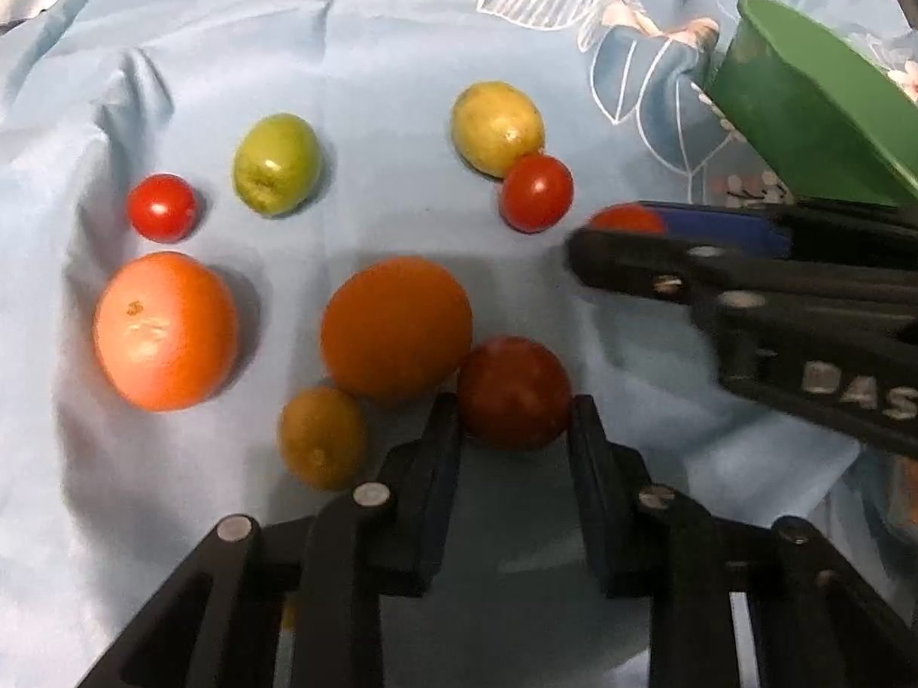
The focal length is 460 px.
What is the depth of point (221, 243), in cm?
14.2
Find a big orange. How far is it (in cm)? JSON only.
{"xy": [396, 326], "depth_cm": 10.4}
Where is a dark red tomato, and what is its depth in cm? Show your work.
Location: (515, 392)
Edge pixels: (457, 394), (572, 394)
Apparent span = 572 - 457 = 115 px
Actual span ≈ 2.9 cm
Depth = focal length × actual span / apparent span = 460 × 2.9 / 115 = 11.6 cm
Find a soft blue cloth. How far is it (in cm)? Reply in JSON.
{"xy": [384, 28], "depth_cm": 20.4}
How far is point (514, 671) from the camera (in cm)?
8.9
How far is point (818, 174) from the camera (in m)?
0.167
